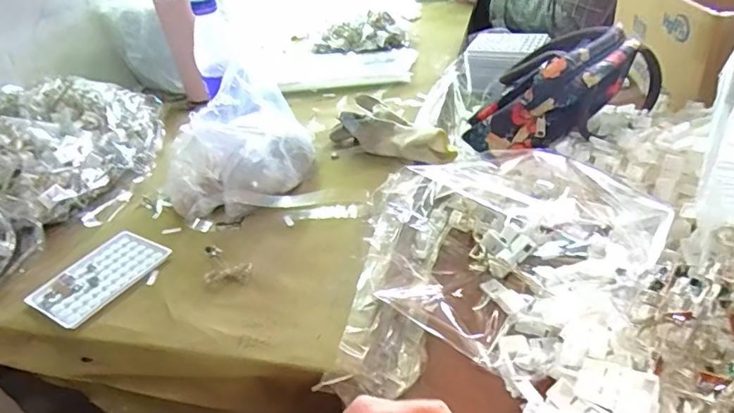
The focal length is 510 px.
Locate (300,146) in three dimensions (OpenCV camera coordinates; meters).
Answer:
(-0.089, -0.080, 0.686)

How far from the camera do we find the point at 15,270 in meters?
0.579

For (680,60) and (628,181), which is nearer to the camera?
(628,181)

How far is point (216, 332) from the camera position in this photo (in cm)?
47.9

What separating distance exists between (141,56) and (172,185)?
0.567m

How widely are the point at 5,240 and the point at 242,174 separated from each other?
0.915 feet

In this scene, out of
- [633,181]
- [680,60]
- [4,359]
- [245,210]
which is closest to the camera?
[4,359]

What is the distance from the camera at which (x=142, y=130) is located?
32.05 inches

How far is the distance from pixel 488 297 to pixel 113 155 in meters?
0.565

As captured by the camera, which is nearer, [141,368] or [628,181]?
[141,368]

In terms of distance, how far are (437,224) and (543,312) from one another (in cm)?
18.8

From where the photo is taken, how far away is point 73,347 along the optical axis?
0.504 m

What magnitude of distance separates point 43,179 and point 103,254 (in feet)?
0.467

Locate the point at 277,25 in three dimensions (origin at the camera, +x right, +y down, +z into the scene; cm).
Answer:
(-23.3, -47.0, 133.2)

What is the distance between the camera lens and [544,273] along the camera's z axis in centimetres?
52.2

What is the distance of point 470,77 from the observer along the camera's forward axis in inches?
37.08

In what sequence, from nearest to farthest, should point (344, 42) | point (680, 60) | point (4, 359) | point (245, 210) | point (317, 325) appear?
1. point (317, 325)
2. point (4, 359)
3. point (245, 210)
4. point (680, 60)
5. point (344, 42)

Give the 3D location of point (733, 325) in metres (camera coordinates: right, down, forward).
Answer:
(0.266, 0.086, 0.373)

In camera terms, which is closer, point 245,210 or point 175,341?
point 175,341

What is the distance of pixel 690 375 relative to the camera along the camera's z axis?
359 millimetres

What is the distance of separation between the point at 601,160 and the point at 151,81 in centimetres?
93.8

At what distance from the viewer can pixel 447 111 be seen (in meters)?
0.841

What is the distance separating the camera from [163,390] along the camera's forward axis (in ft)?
1.573
